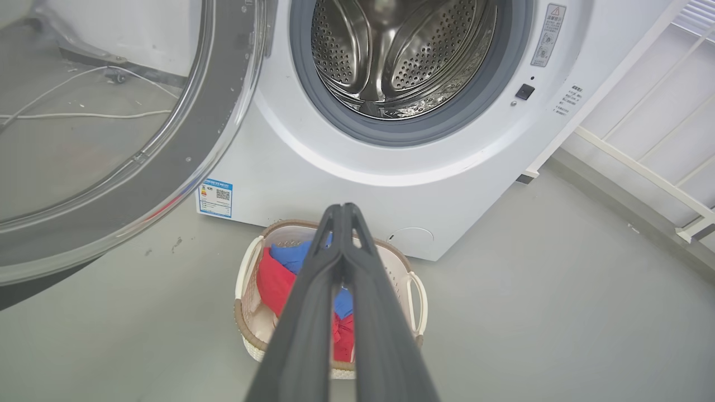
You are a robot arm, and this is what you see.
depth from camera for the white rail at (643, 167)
Roughly 1397 millimeters.

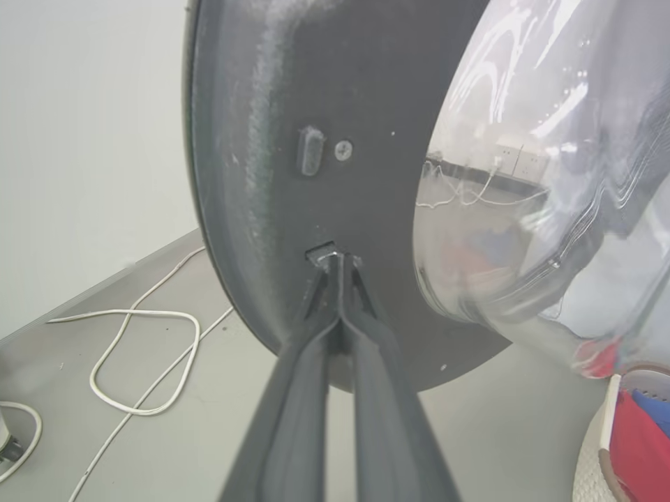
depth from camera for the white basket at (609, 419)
Roughly 386 millimeters.

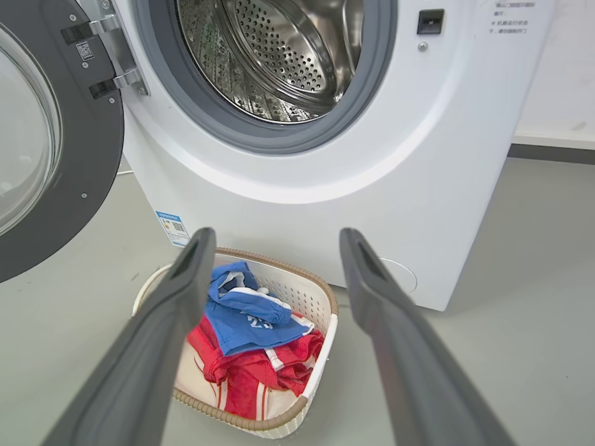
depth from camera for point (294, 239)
Roughly 570 millimeters.

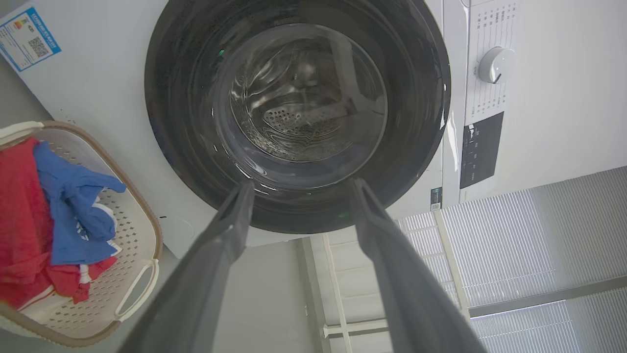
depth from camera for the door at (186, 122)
Roughly 407 millimeters.

